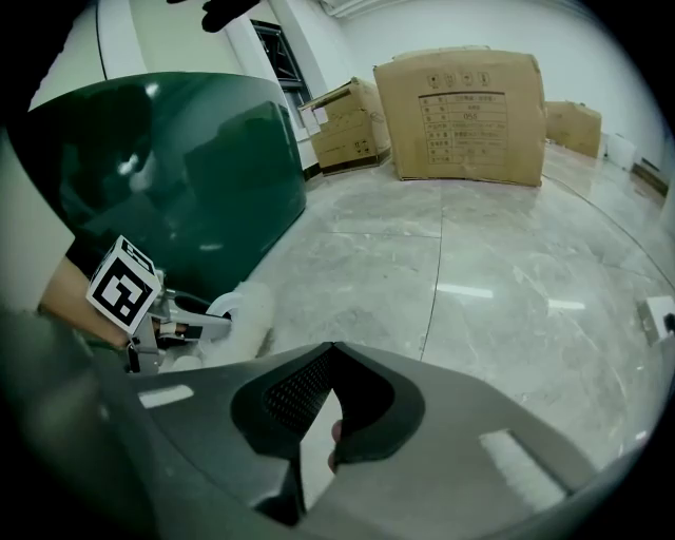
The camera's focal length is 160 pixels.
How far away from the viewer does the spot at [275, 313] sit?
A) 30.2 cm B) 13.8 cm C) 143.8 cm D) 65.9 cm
A
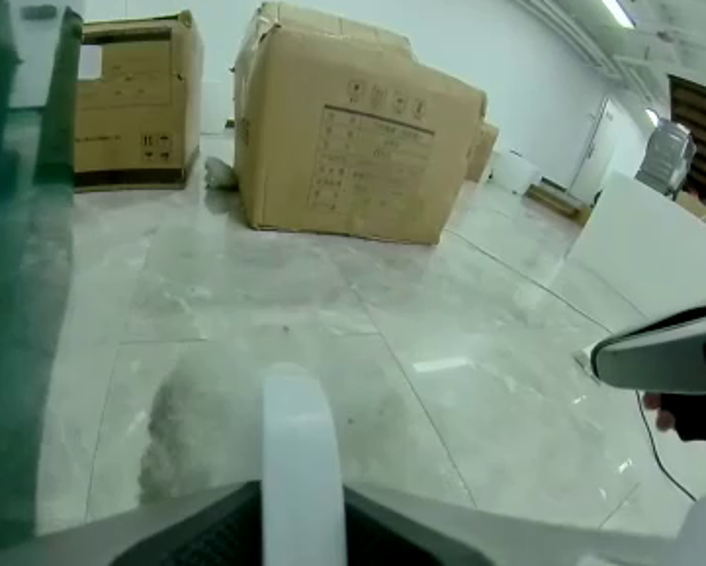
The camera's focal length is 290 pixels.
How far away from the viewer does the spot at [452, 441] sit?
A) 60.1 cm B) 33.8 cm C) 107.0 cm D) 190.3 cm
B
